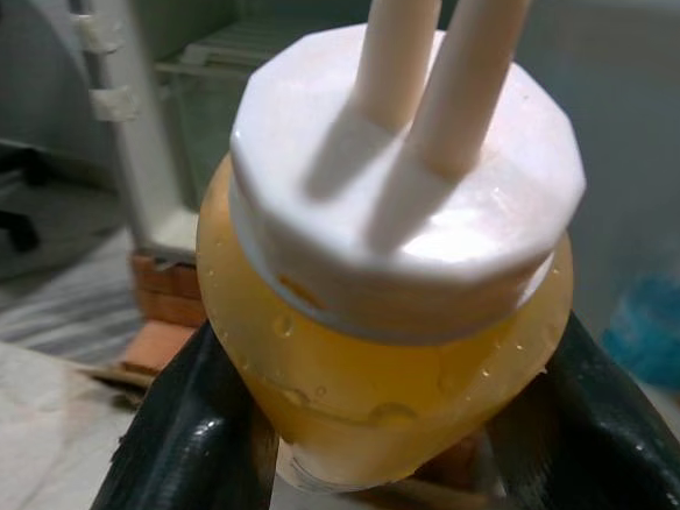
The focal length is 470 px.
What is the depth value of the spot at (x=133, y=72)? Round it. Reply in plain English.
Relative to the camera, the spot at (x=133, y=72) sits at a depth of 55 centimeters.
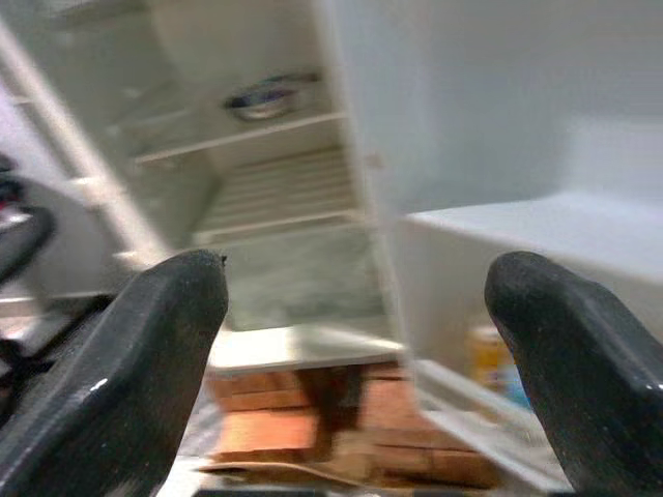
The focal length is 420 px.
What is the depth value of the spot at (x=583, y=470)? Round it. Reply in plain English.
Relative to the camera, the spot at (x=583, y=470) sits at a depth of 7 centimeters.
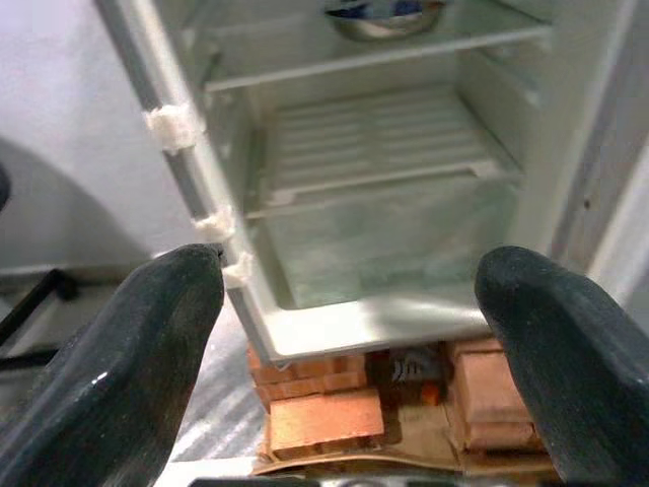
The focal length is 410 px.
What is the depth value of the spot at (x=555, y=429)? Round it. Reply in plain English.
Relative to the camera, the spot at (x=555, y=429) sits at a depth of 7 centimeters.
